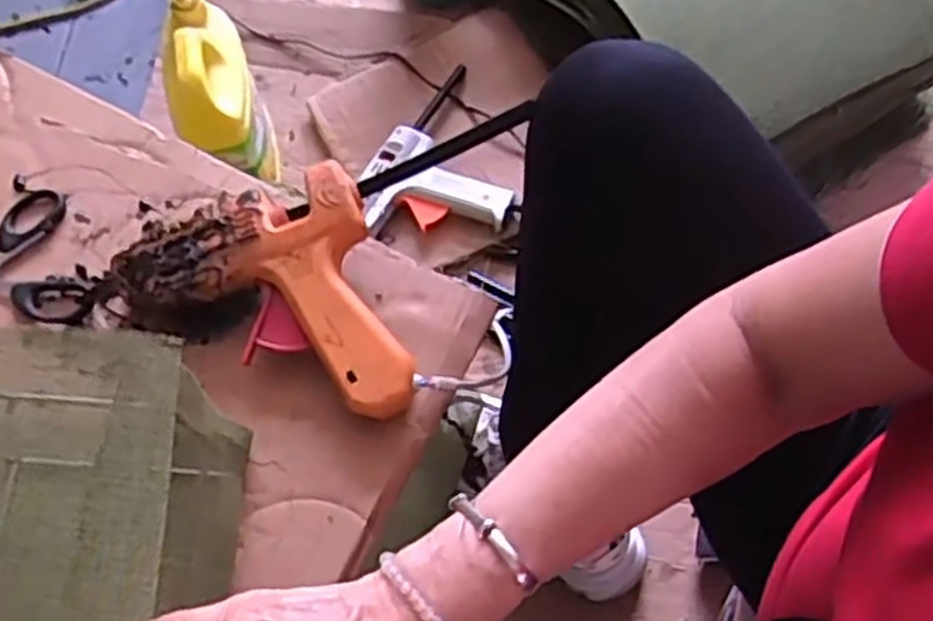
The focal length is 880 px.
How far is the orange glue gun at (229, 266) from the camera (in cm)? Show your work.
Endpoints: (311, 167), (394, 419)
Real size ≈ 16.1 cm
Size in pixels = √((394 − 311)² + (419 − 167)²) = 265 px
Depth = focal length × real size ÷ size in pixels = 880 × 16.1 ÷ 265 = 53.5 cm
